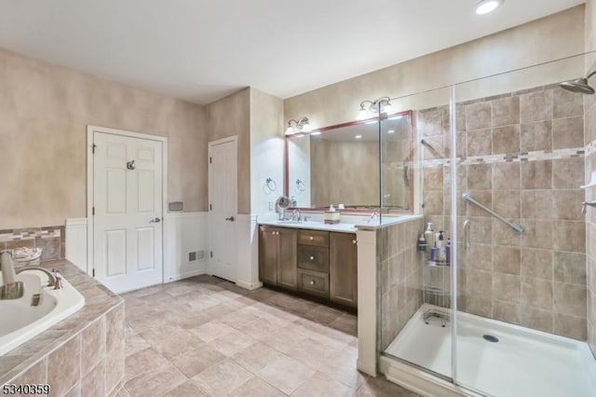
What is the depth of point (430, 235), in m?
2.613
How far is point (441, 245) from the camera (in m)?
2.561
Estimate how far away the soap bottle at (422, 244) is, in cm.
257.8
